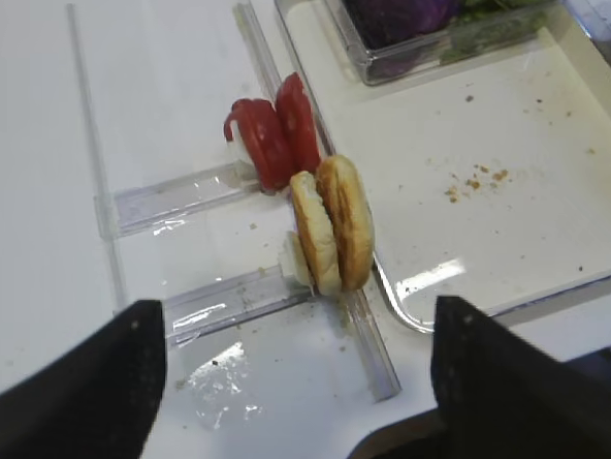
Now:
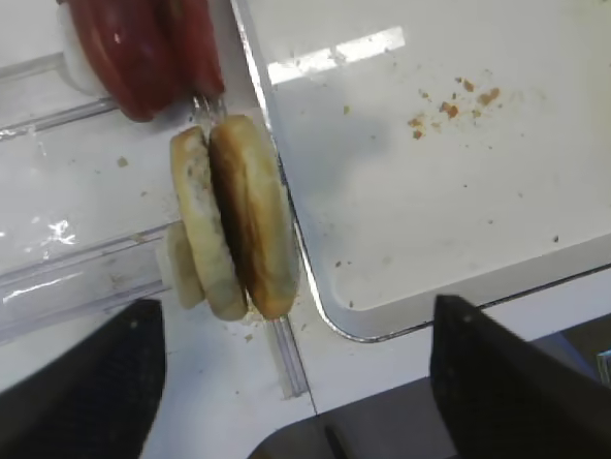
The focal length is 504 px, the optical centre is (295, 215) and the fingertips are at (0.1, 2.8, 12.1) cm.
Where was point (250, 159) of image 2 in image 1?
[340, 164]
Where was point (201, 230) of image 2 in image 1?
[312, 204]
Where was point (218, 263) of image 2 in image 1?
[324, 222]
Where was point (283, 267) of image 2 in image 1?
[365, 215]
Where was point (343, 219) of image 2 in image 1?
[407, 257]
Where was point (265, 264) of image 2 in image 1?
[351, 218]
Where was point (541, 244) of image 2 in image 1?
[568, 272]
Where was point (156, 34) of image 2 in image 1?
[282, 137]
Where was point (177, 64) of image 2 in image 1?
[293, 154]
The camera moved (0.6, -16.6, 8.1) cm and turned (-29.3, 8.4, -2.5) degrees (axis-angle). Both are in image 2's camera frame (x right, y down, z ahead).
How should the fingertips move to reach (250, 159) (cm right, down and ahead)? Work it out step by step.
Match in image 1: (340, 164)
Lens distortion: small
Without the rotation = (340, 164) rotated by (29.3, -8.4, 2.5) degrees = (275, -138)
Parallax in y = -138 - 159 = -297 px
Pixels from centre = -138 - 215 = -353 px
Depth = (focal length * move down - pixels from centre * move ahead) / parallax = (504 * (-16.6) - (-353) * 8.1) / (-297) = (-8366.4 - (-2859.3)) / (-297) = -5507.1 / (-297) = 18.5 cm
Right of the camera = (x - centre x) * depth / focal length = (250 - 295) * 18.5 / 504 = -1.7 cm
Down from the camera = (y - centre y) * depth / focal length = (159 - 215) * 18.5 / 504 = -2.1 cm
Offset = (right, down, depth) - fingertips = (-1.7, -2.1, 18.5) - (0.1, 2.8, 12.1) = (-1.8, -4.9, 6.4) cm
Between the fingers? no
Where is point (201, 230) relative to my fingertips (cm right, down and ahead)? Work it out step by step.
Match in image 1: (312, 204)
Lens distortion: small
Without the rotation = (312, 204) rotated by (29.3, -8.4, 2.5) degrees = (240, -85)
Parallax in y = -85 - 230 = -315 px
Pixels from centre = -85 - 215 = -300 px
Depth = (focal length * move down - pixels from centre * move ahead) / parallax = (504 * (-16.6) - (-300) * 8.1) / (-315) = (-8366.4 - (-2430)) / (-315) = -5936.4 / (-315) = 18.8 cm
Right of the camera = (x - centre x) * depth / focal length = (201 - 295) * 18.8 / 504 = -3.5 cm
Down from the camera = (y - centre y) * depth / focal length = (230 - 215) * 18.8 / 504 = 0.6 cm
Offset = (right, down, depth) - fingertips = (-3.5, 0.6, 18.8) - (0.1, 2.8, 12.1) = (-3.6, -2.2, 6.7) cm
Between the fingers? no
